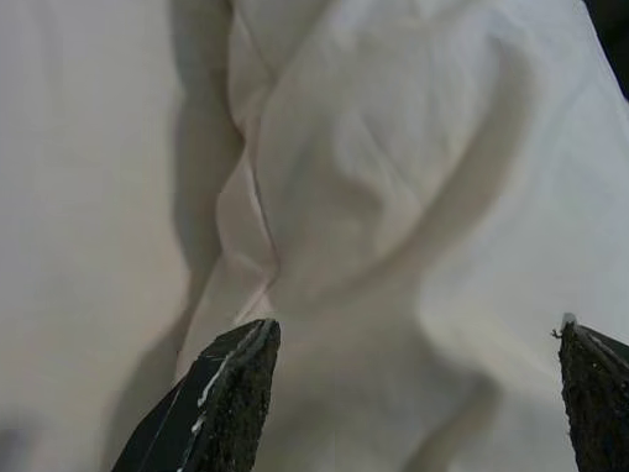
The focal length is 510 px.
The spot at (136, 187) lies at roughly 25.9 centimeters from the camera.
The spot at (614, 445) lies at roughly 8.2 centimeters from the camera.
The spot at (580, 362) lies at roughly 9.8 centimeters from the camera.
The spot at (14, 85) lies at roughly 24.0 centimeters from the camera.
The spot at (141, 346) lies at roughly 22.6 centimeters from the camera.
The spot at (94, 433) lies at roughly 20.3 centimeters from the camera.
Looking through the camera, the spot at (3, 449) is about 18.1 centimeters away.
